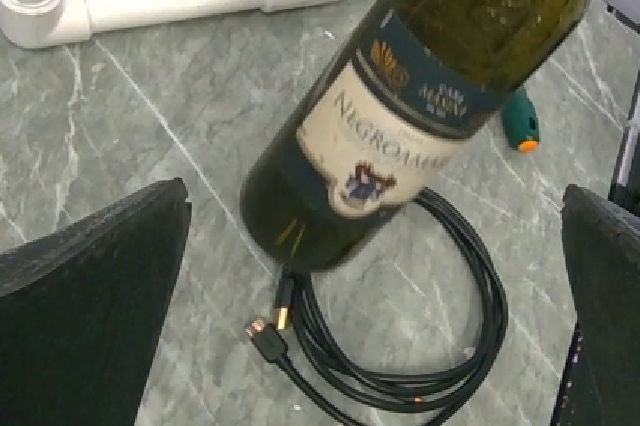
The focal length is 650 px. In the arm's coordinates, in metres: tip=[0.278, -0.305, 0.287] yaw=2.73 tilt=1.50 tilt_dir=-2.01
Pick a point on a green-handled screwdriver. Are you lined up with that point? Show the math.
Green-handled screwdriver: pixel (519, 132)
Spot straight below the gripper: (191, 407)
Error right in the picture ≈ 0.217 m
Error up in the picture ≈ 0.227 m
Picture right, in the arm's axes = (cos(yaw), sin(yaw)) = (cos(2.73), sin(2.73)) = (-0.916, 0.400)
Picture up, in the arm's axes = (-sin(yaw), cos(yaw)) = (-0.400, -0.916)
Move = error right × picture right + error up × picture up = 0.217 × (-0.916, 0.400) + 0.227 × (-0.400, -0.916) = (-0.290, -0.121) m
Goal = tip + move = (0.278, -0.305) + (-0.290, -0.121) = (-0.012, -0.426) m
Length of the move = √((-0.290)² + (-0.121)²) = 0.314 m
Lined up (within 0.02 m)? 0.314 ≥ 0.02, so no
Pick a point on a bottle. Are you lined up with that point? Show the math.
Bottle: pixel (478, 6)
Spot straight below the gripper: (191, 407)
Error right in the picture ≈ 0.050 m
Error up in the picture ≈ 0.106 m
Picture right, in the arm's axes = (cos(yaw), sin(yaw)) = (cos(2.73), sin(2.73)) = (-0.916, 0.400)
Picture up, in the arm's axes = (-sin(yaw), cos(yaw)) = (-0.400, -0.916)
Move = error right × picture right + error up × picture up = 0.050 × (-0.916, 0.400) + 0.106 × (-0.400, -0.916) = (-0.088, -0.077) m
Goal = tip + move = (0.278, -0.305) + (-0.088, -0.077) = (0.190, -0.382) m
Length of the move = √((-0.088)² + (-0.077)²) = 0.117 m
Lined up (within 0.02 m)? 0.117 ≥ 0.02, so no
